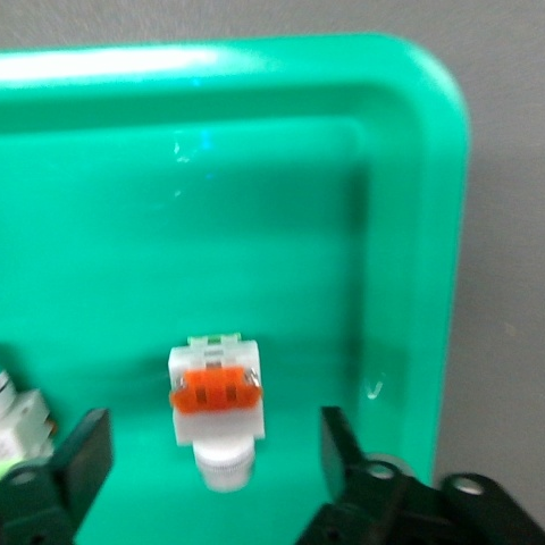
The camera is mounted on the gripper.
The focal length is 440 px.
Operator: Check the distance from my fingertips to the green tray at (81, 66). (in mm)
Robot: 137
